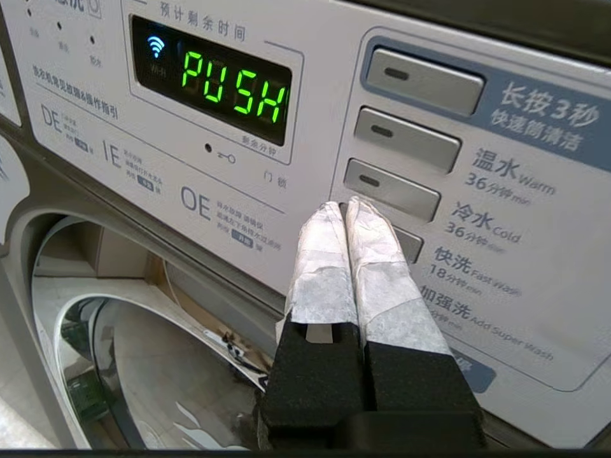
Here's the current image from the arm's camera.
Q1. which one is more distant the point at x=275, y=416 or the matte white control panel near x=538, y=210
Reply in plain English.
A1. Of the pair the point at x=275, y=416 and the matte white control panel near x=538, y=210, the one farther out is the matte white control panel near x=538, y=210.

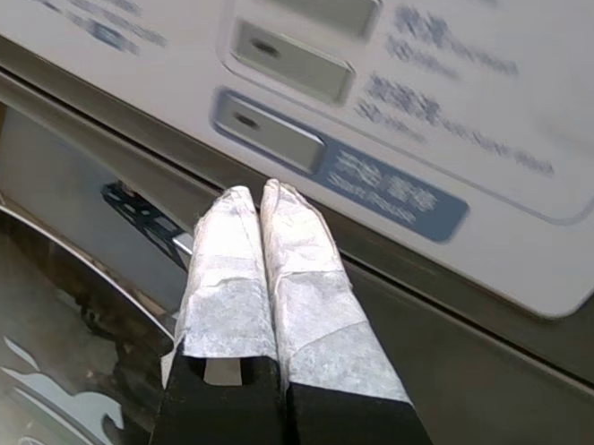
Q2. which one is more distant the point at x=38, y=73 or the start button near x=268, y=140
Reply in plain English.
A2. Of the pair the point at x=38, y=73 and the start button near x=268, y=140, the one farther out is the point at x=38, y=73.

